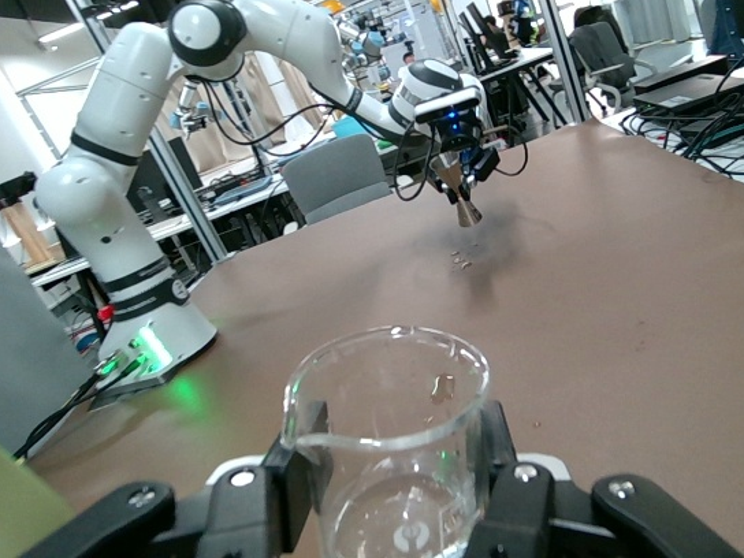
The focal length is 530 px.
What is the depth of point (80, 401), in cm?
91.1
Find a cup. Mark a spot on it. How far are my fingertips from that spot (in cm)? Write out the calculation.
Where the fingertips would meet: at (400, 424), depth ≈ 16.4 cm
Cup: at (400, 488), depth ≈ 13.0 cm
Forward = object depth − fingertip depth = 13.0 − 16.4 = -3.4 cm
Right of the fingertips ≈ 0.2 cm
Down from the fingertips ≈ 0.4 cm
Distance = √(forward² + right² + down²) = √((-3.4)² + 0.2² + 0.4²) = 3.4 cm
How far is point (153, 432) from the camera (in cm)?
75.8
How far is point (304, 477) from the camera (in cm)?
13.4
